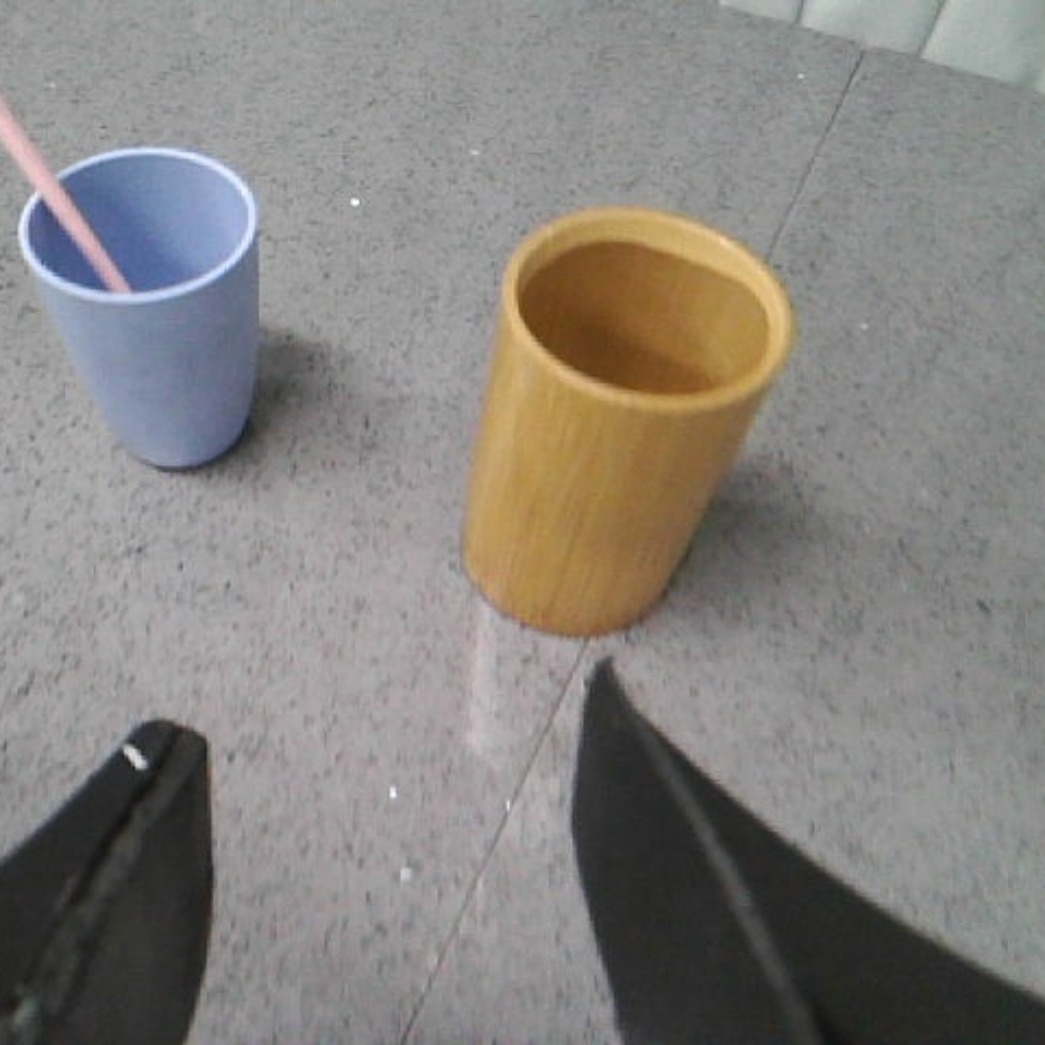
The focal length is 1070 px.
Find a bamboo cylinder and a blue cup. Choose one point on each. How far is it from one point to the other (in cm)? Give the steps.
Bamboo cylinder: pixel (645, 327), depth ≈ 35.1 cm
Blue cup: pixel (162, 353), depth ≈ 36.0 cm
Gap across the image ≈ 16.0 cm
Depth gap = 36.0 − 35.1 = 0.9 cm
Straight-line distance = √(gap across the image² + depth gap²) = √(16.0² + 0.9²) = 16.0 cm
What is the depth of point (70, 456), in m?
0.437
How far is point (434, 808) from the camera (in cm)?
35.2
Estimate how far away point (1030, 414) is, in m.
0.458
